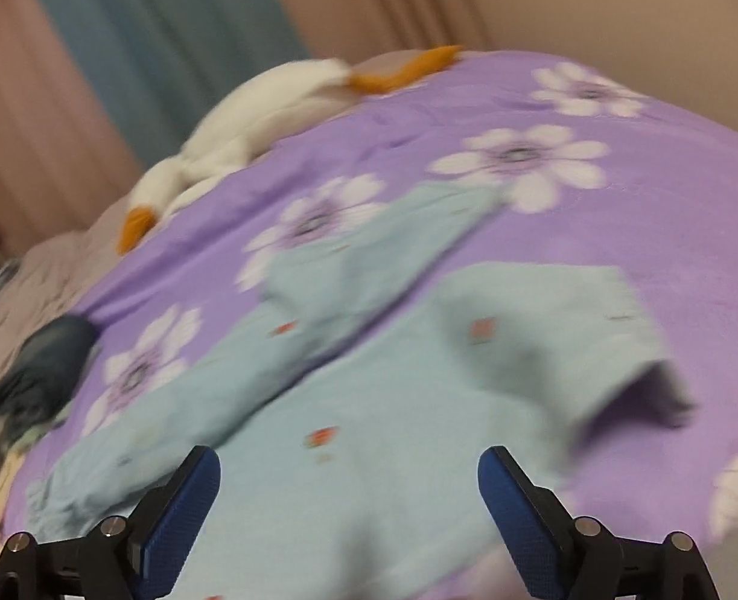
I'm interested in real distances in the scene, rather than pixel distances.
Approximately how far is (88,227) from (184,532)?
162.7 cm

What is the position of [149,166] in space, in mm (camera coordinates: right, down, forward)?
(-833, -547, 1202)

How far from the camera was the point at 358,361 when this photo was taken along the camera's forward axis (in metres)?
0.28

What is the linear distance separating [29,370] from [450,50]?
41.62 inches

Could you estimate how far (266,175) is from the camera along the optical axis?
24.10 inches

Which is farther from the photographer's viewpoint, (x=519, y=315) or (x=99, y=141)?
(x=99, y=141)

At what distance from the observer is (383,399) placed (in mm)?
245

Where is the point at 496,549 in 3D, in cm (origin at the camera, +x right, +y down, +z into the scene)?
(6.6, 12.1, 14.7)

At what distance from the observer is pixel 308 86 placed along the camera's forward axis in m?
0.71

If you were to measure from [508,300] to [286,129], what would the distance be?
2.257 ft

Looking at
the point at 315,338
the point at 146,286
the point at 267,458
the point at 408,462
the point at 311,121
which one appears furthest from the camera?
the point at 311,121

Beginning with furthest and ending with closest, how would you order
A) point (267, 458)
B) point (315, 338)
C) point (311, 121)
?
point (311, 121) > point (315, 338) > point (267, 458)

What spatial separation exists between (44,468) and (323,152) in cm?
69.3

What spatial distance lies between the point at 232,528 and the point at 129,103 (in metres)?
1.47

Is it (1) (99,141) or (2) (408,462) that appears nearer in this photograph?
(2) (408,462)

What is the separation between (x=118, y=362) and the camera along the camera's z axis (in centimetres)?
47.5

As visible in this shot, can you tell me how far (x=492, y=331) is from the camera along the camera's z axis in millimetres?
208

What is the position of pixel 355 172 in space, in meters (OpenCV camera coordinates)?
(-0.020, -0.206, 0.578)

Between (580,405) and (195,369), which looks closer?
(580,405)

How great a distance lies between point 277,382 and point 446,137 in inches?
18.92

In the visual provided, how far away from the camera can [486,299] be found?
0.22m

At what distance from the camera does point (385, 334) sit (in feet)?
0.97

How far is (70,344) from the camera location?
0.48 meters
